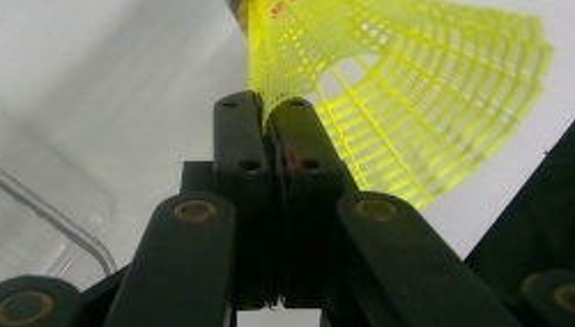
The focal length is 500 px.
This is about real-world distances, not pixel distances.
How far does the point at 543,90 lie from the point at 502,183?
0.142ft

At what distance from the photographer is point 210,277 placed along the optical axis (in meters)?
0.063

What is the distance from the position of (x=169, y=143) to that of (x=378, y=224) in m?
0.113

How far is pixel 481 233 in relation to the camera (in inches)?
8.92

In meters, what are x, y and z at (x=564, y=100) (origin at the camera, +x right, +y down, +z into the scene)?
(0.120, -0.028, 0.232)

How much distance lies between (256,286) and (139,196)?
0.320 feet

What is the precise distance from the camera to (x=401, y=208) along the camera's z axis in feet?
0.273

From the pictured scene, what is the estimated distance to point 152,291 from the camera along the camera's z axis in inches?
2.36

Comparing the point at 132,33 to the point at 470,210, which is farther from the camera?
the point at 470,210

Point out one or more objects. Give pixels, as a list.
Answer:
- shuttlecock [371, 77]

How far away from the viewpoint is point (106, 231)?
171 millimetres

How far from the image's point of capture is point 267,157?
9.4 centimetres

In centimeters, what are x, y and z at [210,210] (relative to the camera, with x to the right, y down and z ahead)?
(-1.2, 0.7, 7.8)

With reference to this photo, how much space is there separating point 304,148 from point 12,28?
11.6 cm

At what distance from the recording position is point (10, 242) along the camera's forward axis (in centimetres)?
16.0

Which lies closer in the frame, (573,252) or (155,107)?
(155,107)

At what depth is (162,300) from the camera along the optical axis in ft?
0.192
